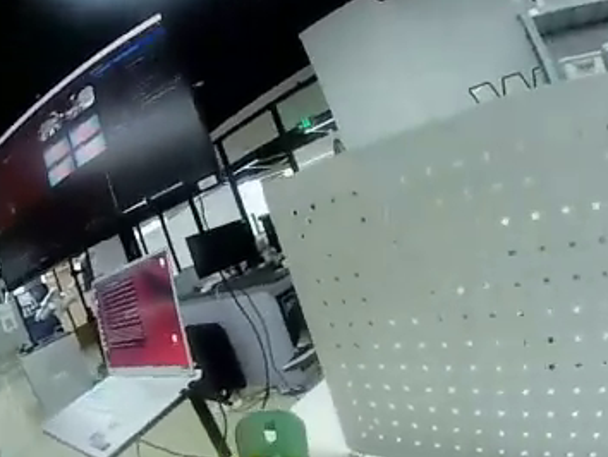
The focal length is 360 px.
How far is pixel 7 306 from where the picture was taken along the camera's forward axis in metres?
3.842

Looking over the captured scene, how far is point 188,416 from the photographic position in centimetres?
218.6

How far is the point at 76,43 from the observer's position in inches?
78.78

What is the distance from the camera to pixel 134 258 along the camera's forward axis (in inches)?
28.96

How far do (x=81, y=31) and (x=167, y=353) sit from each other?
242.7 centimetres

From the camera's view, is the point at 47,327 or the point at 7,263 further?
the point at 47,327

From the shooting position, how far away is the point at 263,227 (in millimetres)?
4443

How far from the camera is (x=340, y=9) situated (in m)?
2.684

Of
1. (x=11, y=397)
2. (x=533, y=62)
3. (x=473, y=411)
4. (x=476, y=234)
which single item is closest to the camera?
(x=476, y=234)

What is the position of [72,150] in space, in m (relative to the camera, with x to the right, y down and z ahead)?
(-0.432, -0.169, 0.585)

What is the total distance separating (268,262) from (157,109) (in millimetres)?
2698

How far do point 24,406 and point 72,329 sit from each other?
1212 millimetres

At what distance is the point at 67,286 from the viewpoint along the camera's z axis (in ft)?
12.613

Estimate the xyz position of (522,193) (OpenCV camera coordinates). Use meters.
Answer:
(0.166, -0.033, 0.240)

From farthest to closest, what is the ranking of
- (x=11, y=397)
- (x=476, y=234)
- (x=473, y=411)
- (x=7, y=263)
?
(x=11, y=397)
(x=7, y=263)
(x=473, y=411)
(x=476, y=234)

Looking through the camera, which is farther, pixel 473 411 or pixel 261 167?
pixel 261 167

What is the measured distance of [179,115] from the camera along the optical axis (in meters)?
0.553

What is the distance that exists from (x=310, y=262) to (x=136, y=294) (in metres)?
0.467

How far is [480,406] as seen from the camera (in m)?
0.294

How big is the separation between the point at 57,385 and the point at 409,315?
4.151 m

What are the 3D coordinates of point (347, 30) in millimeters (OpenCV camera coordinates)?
(392, -1680, 2719)

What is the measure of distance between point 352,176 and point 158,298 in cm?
47.9

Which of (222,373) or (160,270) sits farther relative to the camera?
(222,373)
